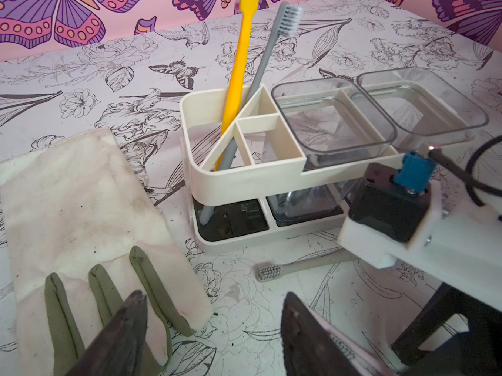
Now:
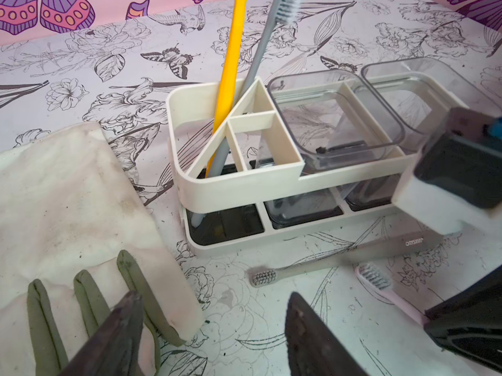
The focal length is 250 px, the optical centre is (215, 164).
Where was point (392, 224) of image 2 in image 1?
hidden
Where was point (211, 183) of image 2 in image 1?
[222, 175]
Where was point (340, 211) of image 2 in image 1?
[340, 210]
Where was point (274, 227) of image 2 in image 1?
[278, 225]
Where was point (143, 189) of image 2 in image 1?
[153, 191]
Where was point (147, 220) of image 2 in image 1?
[158, 219]
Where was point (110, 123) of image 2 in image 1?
[120, 129]
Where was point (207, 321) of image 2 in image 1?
[215, 313]
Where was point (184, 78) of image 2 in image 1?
[190, 89]
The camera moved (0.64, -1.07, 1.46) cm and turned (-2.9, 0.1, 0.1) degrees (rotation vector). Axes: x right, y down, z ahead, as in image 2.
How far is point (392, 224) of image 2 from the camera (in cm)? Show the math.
Match in image 1: hidden, so can't triangulate
Depth: about 24.4 cm
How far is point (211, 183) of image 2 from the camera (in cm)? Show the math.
Match in image 1: (222, 175)
Lens distortion: small
With the camera's turn undone = (222, 175) rotated by (2.9, -0.1, -0.1) degrees = (222, 162)
Disparity in y = 162 - 183 = -21 px
Pixels from centre = 162 - 164 = -2 px
Depth = (focal length * move down - pixels from centre * move ahead) / disparity = (250 * (-1.07) - (-2) * 1.46) / (-21) = (-267.5 - (-2.92)) / (-21) = -264.58 / (-21) = 12.6 cm
